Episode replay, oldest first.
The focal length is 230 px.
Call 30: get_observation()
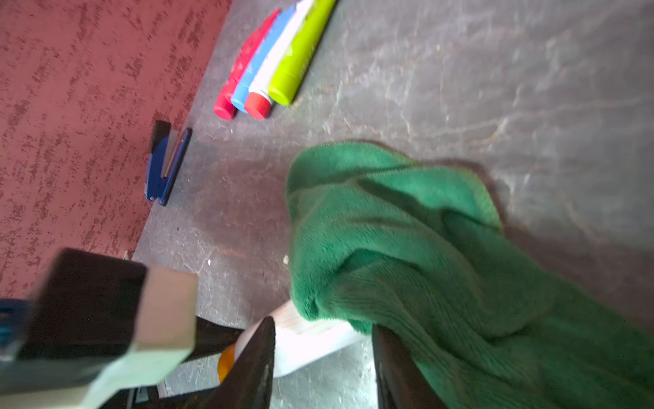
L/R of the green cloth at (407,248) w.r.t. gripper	Right.
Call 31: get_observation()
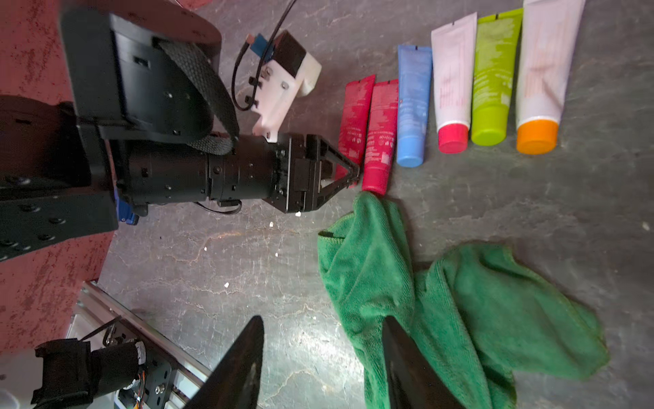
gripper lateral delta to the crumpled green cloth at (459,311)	12 centimeters right.
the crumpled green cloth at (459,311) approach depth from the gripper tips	8 centimeters.
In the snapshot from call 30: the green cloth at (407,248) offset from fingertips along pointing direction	3 centimeters.
